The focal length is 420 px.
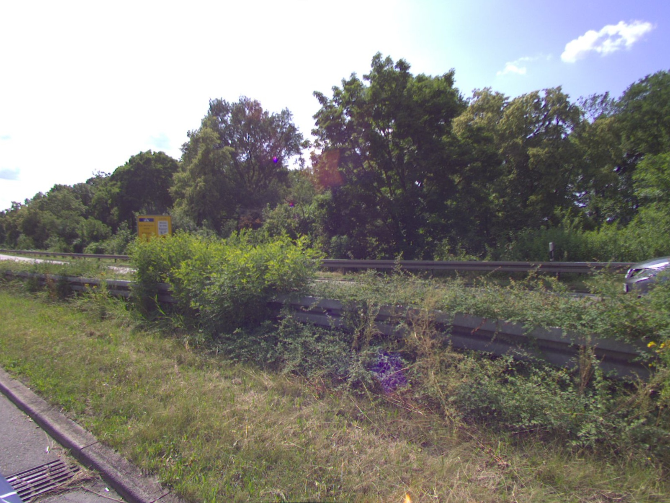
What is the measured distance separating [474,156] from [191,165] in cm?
3528

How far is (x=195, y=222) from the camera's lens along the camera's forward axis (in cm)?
3720

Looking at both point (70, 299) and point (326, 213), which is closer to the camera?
point (70, 299)

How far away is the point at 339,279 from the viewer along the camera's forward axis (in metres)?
5.37

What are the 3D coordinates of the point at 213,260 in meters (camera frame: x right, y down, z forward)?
(-1.72, 0.12, 5.78)

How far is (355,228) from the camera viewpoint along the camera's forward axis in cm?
2066

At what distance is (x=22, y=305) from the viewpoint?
29.5 feet

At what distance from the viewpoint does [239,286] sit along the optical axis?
5.01 metres

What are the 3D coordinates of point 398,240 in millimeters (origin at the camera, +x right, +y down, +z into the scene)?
(2904, -479, 19632)

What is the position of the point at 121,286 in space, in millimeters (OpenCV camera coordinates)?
(-3934, 627, 7434)

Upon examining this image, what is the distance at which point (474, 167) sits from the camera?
17722 millimetres

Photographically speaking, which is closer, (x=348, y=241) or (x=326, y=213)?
(x=348, y=241)

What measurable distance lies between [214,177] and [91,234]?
2509 centimetres

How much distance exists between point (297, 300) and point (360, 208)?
16679 mm

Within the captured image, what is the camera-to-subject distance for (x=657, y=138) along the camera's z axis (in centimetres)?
3400

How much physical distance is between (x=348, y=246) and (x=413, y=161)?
4835mm

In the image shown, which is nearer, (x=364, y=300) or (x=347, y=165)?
(x=364, y=300)

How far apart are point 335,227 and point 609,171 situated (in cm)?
2176

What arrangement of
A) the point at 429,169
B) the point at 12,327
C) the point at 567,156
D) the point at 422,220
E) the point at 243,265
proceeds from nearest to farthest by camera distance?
the point at 243,265 < the point at 12,327 < the point at 429,169 < the point at 422,220 < the point at 567,156

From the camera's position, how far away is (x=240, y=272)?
5089 millimetres

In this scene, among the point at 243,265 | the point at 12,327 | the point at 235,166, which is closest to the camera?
the point at 243,265

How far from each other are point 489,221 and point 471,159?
18105 mm

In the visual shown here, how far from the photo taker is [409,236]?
64.0 ft
